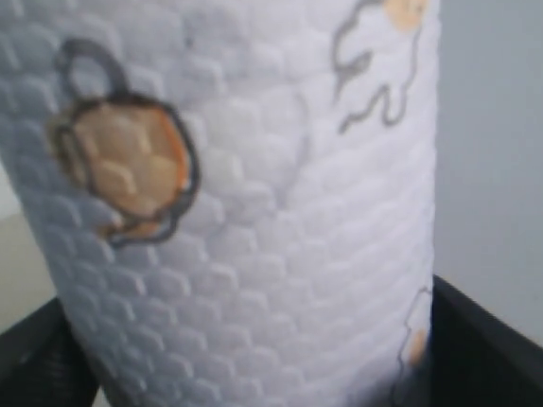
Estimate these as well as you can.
Input: Is it more than 11 cm from the camera to point (168, 107)? Yes or no?
Output: no
Input: depth from camera for point (207, 398)
(in centimeters) No need to be exact.
Output: Depth: 8 cm.
Input: Work out how far point (407, 54) is from the camera's viewpoint. (in centimeters) No need to be exact.
Output: Looks like 6 cm.
Input: Is the distance from the camera to point (351, 213) greater than the distance to point (512, 236)? Yes or no?
Output: no
Input: i need the depth for point (379, 398)
(in centimeters) No need to be exact.
Output: It's roughly 9 cm from the lens.
